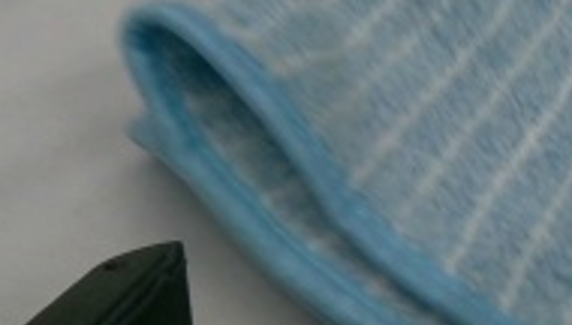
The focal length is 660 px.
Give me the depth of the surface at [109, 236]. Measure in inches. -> Approximately 6.4in.
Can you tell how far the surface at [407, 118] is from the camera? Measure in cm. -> 15.5cm or so.
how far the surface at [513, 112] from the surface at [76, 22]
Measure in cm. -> About 12.6cm, straight-line.
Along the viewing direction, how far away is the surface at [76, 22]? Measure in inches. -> I'd say 8.0in.
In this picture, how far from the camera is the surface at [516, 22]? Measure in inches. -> Looks like 7.1in.
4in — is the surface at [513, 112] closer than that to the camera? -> no
